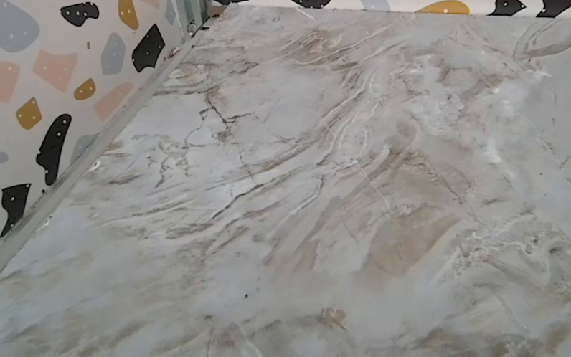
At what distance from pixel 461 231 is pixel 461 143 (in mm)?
72

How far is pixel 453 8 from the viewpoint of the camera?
474 millimetres

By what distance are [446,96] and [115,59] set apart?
1.000ft

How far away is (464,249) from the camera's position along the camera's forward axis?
0.829 ft

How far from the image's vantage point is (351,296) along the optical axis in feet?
0.791

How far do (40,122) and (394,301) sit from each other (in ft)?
1.002

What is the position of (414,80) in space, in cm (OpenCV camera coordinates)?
(10.0, -7.1, 36.7)

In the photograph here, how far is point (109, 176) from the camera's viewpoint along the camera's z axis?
1.065 feet

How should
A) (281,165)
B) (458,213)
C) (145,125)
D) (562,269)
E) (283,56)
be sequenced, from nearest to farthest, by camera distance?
(562,269) → (458,213) → (281,165) → (145,125) → (283,56)

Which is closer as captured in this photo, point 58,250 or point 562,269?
point 562,269

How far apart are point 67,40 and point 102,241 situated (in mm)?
196

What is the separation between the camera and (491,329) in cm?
22.2

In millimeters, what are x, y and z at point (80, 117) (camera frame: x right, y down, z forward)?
(-181, -51, 422)

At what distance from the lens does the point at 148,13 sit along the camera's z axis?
49.2 centimetres

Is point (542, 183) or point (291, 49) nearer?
point (542, 183)

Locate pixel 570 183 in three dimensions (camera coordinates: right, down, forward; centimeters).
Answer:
(16.4, 0.2, 27.6)

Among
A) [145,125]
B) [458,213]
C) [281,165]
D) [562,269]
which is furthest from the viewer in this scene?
[145,125]

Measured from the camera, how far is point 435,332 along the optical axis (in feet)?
0.732

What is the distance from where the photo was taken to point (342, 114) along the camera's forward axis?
13.67 inches

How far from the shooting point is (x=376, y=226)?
27.0 centimetres

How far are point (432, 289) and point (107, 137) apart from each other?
10.79 inches

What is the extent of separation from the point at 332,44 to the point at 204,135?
0.151 metres
